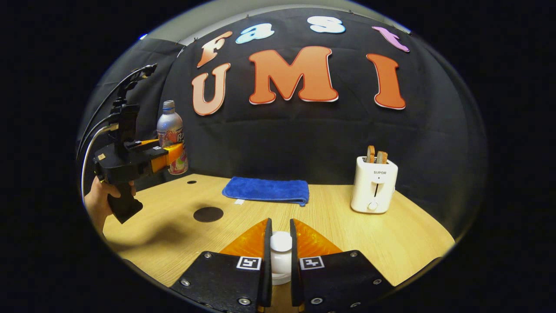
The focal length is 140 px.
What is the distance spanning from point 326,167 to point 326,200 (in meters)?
0.166

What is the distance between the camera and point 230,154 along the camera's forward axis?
2.147ft

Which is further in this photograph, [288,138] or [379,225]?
[288,138]

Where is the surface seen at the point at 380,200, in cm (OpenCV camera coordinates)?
(28.0, 12.4, 29.0)

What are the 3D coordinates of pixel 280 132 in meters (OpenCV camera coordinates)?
(0.009, -0.130, 0.557)

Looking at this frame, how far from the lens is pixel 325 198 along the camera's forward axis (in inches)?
18.56

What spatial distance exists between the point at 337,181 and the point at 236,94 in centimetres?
63.7

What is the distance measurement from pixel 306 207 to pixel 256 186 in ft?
0.762

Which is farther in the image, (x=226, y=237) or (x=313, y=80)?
(x=313, y=80)

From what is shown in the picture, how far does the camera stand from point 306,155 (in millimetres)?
562

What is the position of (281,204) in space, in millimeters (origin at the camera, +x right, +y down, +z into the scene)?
(9, 168, 442)

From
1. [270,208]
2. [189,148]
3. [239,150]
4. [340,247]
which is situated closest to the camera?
[340,247]

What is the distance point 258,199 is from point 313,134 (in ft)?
1.139

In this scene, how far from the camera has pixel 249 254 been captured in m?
0.077

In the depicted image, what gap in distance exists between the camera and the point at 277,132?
0.561 metres

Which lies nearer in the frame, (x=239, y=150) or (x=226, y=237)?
(x=226, y=237)

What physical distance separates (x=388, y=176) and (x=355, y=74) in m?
0.455

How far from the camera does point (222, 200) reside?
0.469 m

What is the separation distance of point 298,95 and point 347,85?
20.8cm

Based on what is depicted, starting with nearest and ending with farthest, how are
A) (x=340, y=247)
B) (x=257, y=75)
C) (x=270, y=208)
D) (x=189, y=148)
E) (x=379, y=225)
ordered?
(x=340, y=247) → (x=379, y=225) → (x=270, y=208) → (x=257, y=75) → (x=189, y=148)

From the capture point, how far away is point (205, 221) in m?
0.324

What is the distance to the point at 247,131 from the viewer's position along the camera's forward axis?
1.949 feet

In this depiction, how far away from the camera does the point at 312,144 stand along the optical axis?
1.772ft
